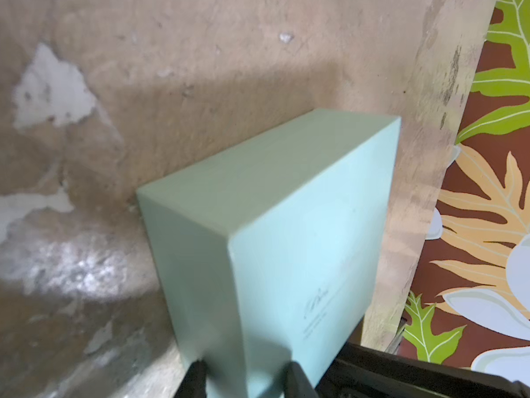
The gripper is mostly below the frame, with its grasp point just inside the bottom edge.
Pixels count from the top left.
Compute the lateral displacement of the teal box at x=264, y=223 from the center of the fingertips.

Right 4 mm.

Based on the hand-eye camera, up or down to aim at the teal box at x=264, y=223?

Up.

